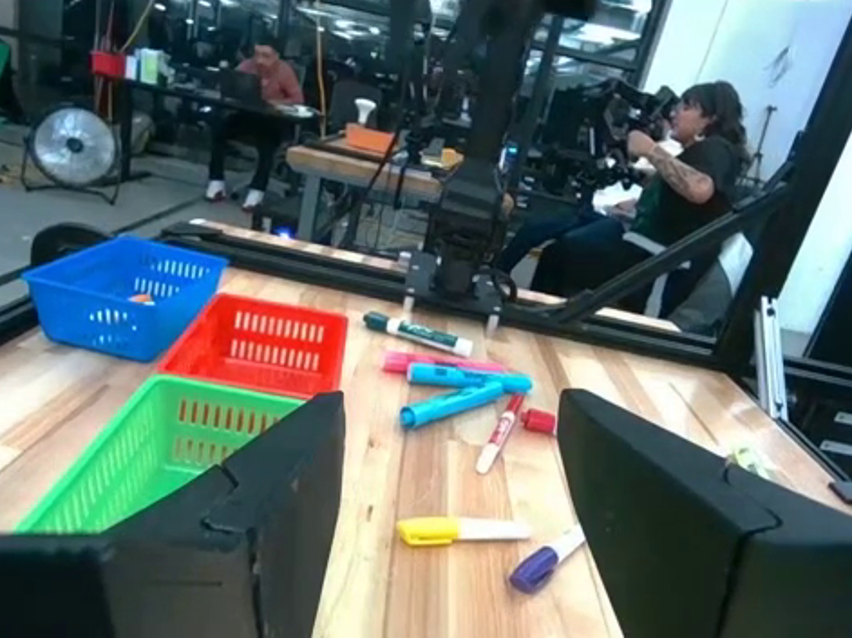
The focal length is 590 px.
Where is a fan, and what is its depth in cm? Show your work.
Pixel: (71, 141)
Edge pixels: (25, 142), (118, 159)
Size in the image = √((118 − 25)² + (159 − 142)²) = 95 px
Physical size ≈ 54.2 cm
Depth = focal length × physical size ÷ size in the image = 590 × 54.2 ÷ 95 = 336.6 cm
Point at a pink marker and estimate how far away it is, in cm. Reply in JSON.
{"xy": [505, 422], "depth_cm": 49.1}
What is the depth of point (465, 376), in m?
0.546
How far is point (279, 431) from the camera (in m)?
0.086
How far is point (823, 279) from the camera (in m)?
2.991
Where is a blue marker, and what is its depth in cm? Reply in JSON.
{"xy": [422, 412], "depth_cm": 46.7}
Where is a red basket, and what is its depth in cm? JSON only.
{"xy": [257, 346], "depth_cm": 51.0}
